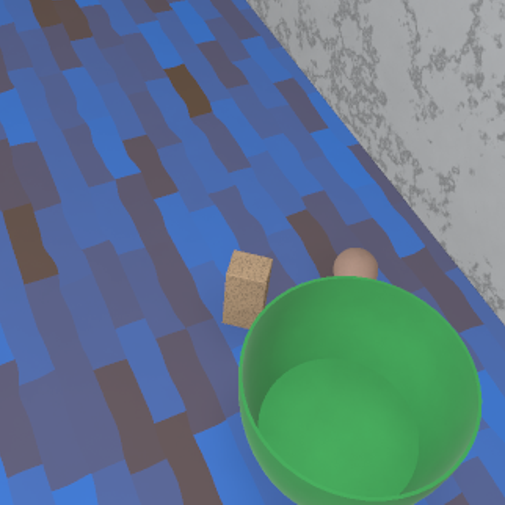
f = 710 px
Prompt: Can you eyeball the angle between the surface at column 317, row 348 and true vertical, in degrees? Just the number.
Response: 20

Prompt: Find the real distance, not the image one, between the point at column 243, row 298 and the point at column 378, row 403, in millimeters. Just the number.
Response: 146

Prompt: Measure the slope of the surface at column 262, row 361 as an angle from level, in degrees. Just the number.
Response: 76

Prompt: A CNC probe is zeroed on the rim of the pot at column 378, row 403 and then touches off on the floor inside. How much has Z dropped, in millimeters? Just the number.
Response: 96

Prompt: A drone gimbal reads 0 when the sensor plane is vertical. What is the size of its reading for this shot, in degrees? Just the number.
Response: 52

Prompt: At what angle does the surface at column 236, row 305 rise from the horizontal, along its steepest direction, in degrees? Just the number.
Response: 90

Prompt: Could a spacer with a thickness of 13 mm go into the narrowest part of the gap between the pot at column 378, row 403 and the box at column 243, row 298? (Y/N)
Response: Y

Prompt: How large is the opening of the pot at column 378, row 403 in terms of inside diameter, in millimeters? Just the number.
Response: 173

